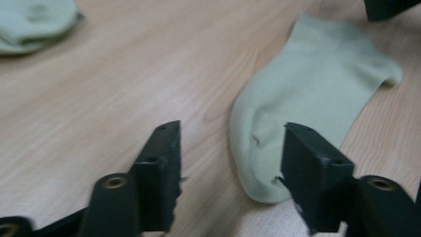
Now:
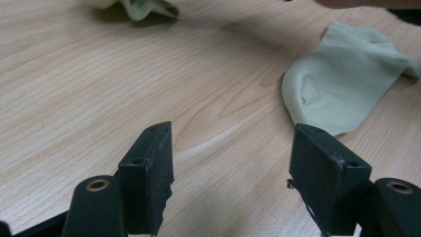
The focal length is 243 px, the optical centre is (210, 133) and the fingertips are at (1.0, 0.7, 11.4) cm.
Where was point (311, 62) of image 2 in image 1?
[268, 85]
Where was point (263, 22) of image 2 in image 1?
[214, 21]
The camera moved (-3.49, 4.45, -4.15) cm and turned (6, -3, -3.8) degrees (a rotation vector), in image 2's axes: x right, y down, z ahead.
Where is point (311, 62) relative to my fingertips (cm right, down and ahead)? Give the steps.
Same point in image 1: (268, 85)
Lens distortion: small
Without the rotation = (268, 85) rotated by (-6, 3, 3.8) degrees = (283, 115)
Disparity in y = 115 - 62 = 53 px
Pixels from centre = 115 - 133 = -18 px
Depth = (focal length * move down - pixels from centre * move ahead) / disparity = (243 * 4.45 - (-18) * (-4.15)) / 53 = (1081.35 - 74.7) / 53 = 1006.65 / 53 = 19.0 cm
Right of the camera = (x - centre x) * depth / focal length = (311 - 210) * 19.0 / 243 = 7.9 cm
Down from the camera = (y - centre y) * depth / focal length = (62 - 133) * 19.0 / 243 = -5.6 cm
Offset = (right, down, depth) - fingertips = (7.9, -5.6, 19.0) - (1.0, 0.7, 11.4) = (6.9, -6.3, 7.6) cm
Would closing now pinch that exact spot? no
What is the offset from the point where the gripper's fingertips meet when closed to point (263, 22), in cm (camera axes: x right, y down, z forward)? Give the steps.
Same point in image 1: (214, 21)
Lens distortion: small
Without the rotation = (214, 21) rotated by (-6, 3, 3.8) degrees = (233, 51)
Disparity in x = 233 - 263 = -30 px
Pixels from centre = 233 - 210 = 23 px
Depth = (focal length * move right - pixels from centre * move ahead) / disparity = (243 * (-3.49) - 23 * (-4.15)) / (-30) = (-848.07 - (-95.45)) / (-30) = -752.62 / (-30) = 25.1 cm
Right of the camera = (x - centre x) * depth / focal length = (263 - 210) * 25.1 / 243 = 5.5 cm
Down from the camera = (y - centre y) * depth / focal length = (22 - 133) * 25.1 / 243 = -11.5 cm
Offset = (right, down, depth) - fingertips = (5.5, -11.5, 25.1) - (1.0, 0.7, 11.4) = (4.5, -12.2, 13.7) cm
Would closing now pinch that exact spot? no
